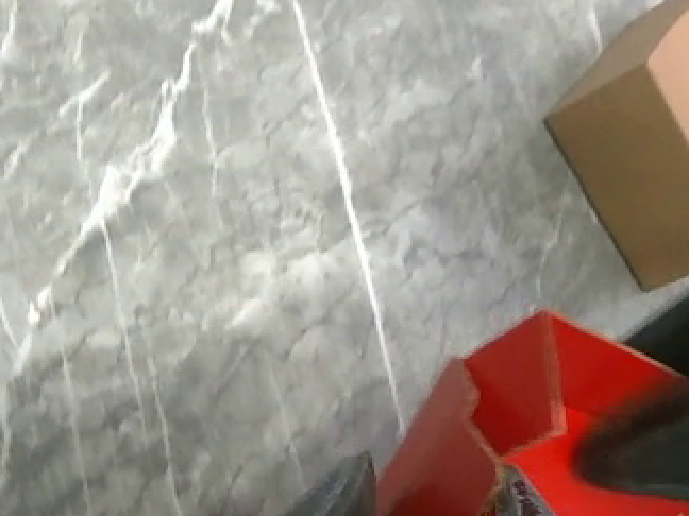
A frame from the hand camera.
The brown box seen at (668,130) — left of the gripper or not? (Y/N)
N
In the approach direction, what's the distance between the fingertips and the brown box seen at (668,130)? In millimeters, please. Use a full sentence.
Measured along the approach axis, the fingertips are short of the brown box seen at (668,130) by 213 mm.
